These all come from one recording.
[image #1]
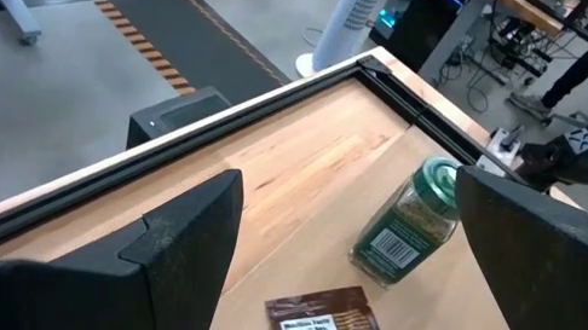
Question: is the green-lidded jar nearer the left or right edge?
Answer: Right.

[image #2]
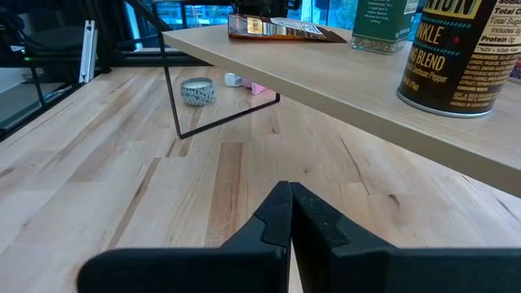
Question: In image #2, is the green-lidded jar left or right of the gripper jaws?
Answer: Right.

